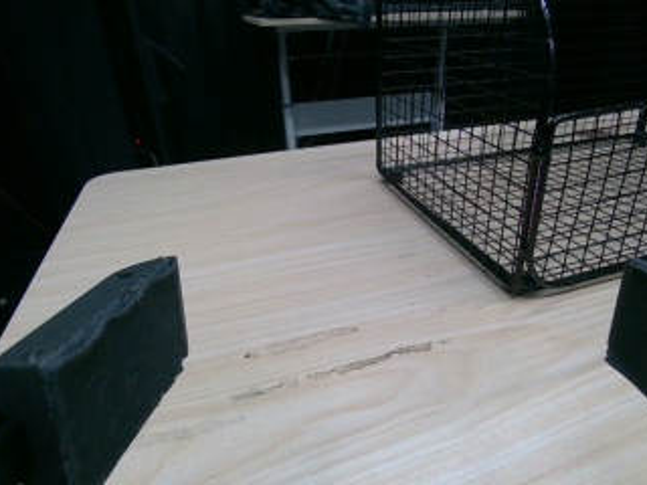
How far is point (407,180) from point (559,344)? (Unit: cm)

22.5cm

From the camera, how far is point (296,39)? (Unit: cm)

208.2cm

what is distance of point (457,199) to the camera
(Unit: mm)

351mm

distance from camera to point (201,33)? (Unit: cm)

192.0cm

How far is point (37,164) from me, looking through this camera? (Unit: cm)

129.6cm

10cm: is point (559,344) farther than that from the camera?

yep

